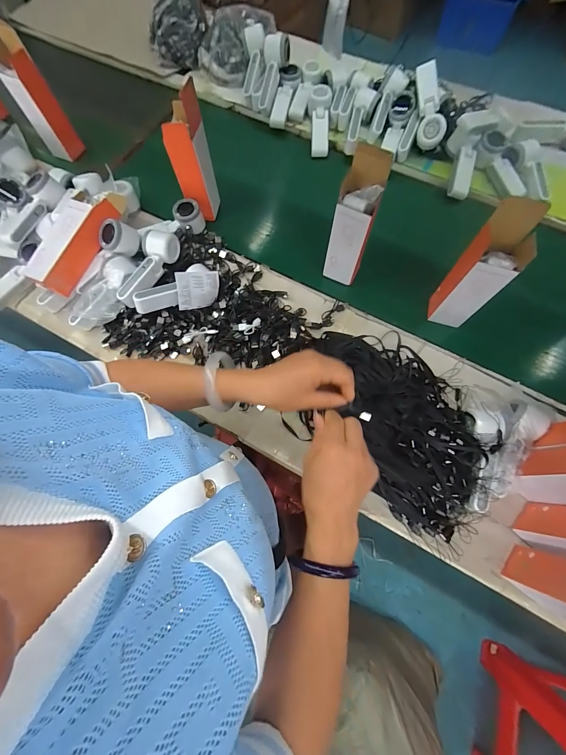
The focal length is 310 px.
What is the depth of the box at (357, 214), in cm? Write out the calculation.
Edge pixels: (376, 146), (332, 280)
True size ~ 25.5 cm
Size in the image = sqrt((376 - 332)**2 + (280 - 146)**2) = 141 px
Distance from the camera = focal length * true size / size in the image = 310 * 25.5 / 141 = 56.1 cm
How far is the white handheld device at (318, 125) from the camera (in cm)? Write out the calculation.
Edge pixels: (321, 83), (316, 157)
True size ~ 18.5 cm
Size in the image = sqrt((321 - 316)**2 + (157 - 83)**2) = 74 px
Distance from the camera = focal length * true size / size in the image = 310 * 18.5 / 74 = 77.5 cm
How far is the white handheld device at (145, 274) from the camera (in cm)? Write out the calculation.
Edge pixels: (168, 231), (131, 308)
True size ~ 17.1 cm
Size in the image = sqrt((168 - 131)**2 + (308 - 231)**2) = 85 px
Distance from the camera = focal length * true size / size in the image = 310 * 17.1 / 85 = 62.4 cm
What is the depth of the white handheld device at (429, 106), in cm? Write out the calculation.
Edge pixels: (431, 60), (432, 150)
True size ~ 20.2 cm
Size in the image = sqrt((432 - 431)**2 + (150 - 60)**2) = 90 px
Distance from the camera = focal length * true size / size in the image = 310 * 20.2 / 90 = 69.6 cm
